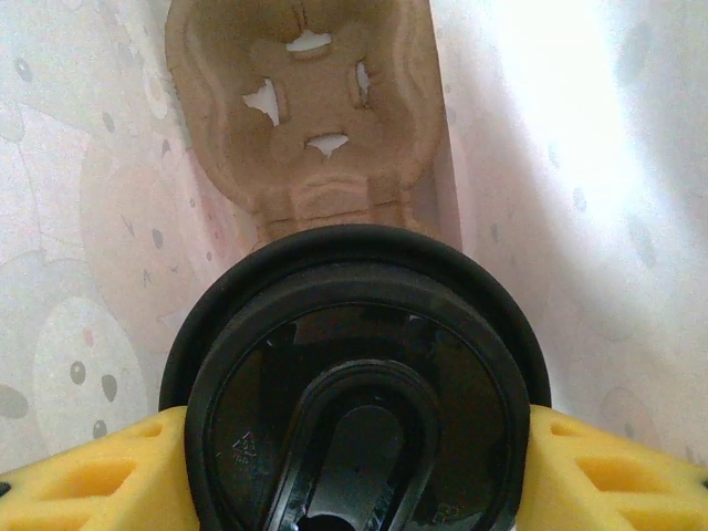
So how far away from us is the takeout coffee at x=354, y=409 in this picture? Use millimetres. Estimated at 81mm.
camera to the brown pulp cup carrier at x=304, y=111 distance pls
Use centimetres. Roughly 21.8cm.
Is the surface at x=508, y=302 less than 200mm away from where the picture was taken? Yep.
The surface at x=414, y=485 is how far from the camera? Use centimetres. It's 8.4cm away.
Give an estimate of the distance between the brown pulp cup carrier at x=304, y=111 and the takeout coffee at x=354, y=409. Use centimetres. That's roughly 17.6cm.
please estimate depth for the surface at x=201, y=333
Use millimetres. It's 96mm away.
